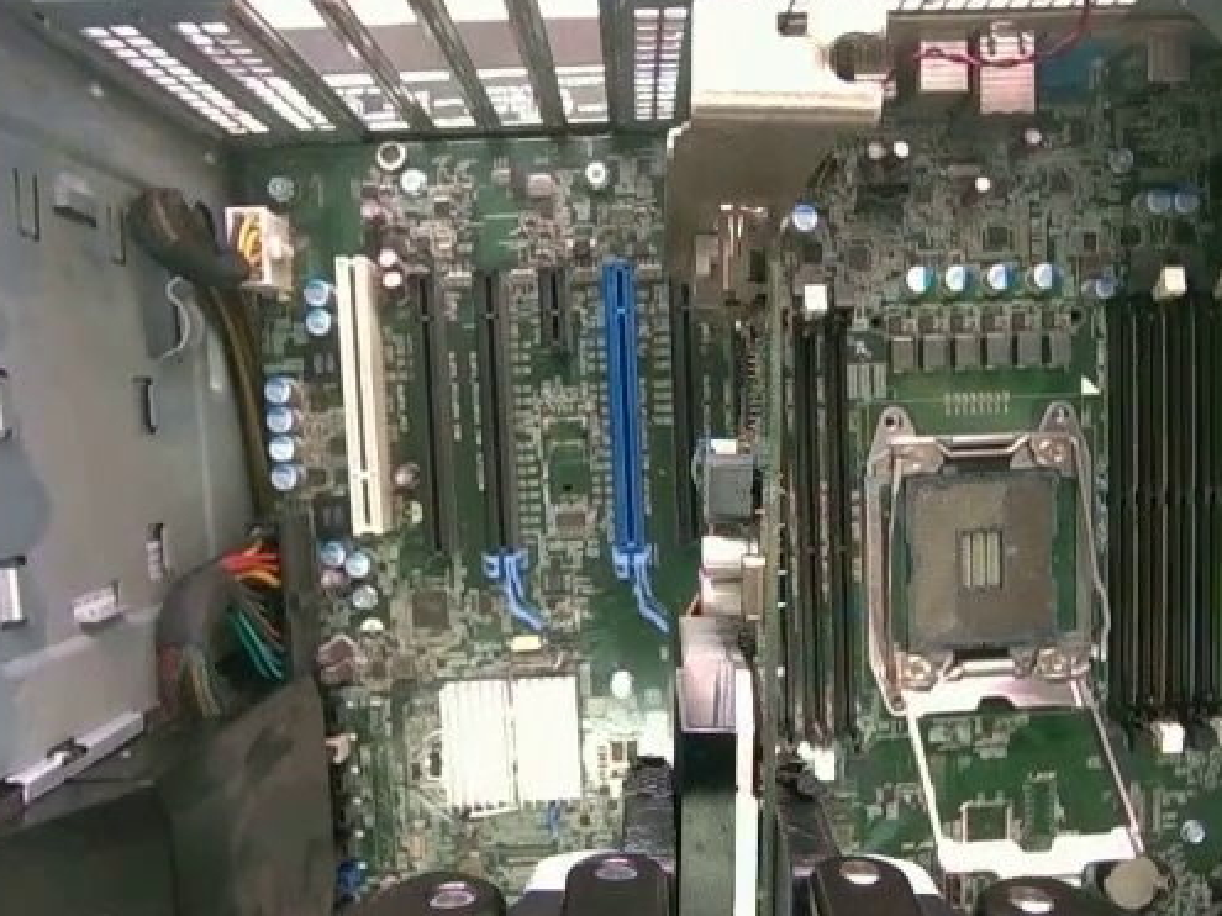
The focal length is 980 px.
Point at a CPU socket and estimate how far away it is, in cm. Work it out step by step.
Position in the image: (981, 569)
Edges: (980, 435), (988, 697)
Apparent size = √((988 − 980)² + (697 − 435)²) = 262 px
Real size ≈ 8.6 cm
Distance from the camera = focal length × real size ÷ apparent size = 980 × 8.6 ÷ 262 = 32.2 cm
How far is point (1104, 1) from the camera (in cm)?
27.2
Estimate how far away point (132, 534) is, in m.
0.243
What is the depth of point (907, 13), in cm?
27.4
